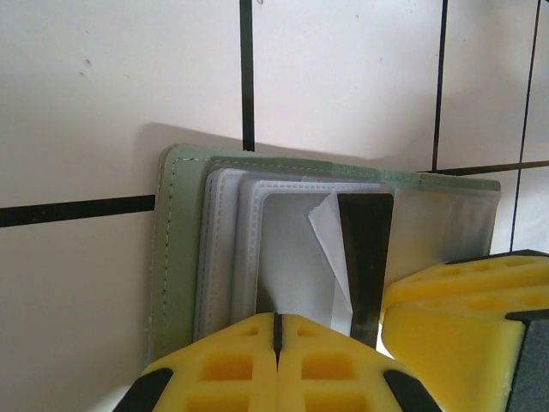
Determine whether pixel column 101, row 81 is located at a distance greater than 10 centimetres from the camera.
No.
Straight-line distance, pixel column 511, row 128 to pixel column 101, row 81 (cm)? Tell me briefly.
The 3D distance between pixel column 511, row 128 and pixel column 101, row 81 comes to 21.8 centimetres.
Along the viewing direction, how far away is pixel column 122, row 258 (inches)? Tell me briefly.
Relative to the camera, pixel column 122, row 258 sits at a depth of 3.3 inches.
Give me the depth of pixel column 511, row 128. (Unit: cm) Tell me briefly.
The estimated depth of pixel column 511, row 128 from the camera is 19.8 centimetres.
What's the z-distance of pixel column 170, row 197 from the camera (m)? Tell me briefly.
Looking through the camera, pixel column 170, row 197 is about 0.083 metres away.
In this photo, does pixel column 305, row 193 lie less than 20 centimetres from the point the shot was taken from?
Yes.
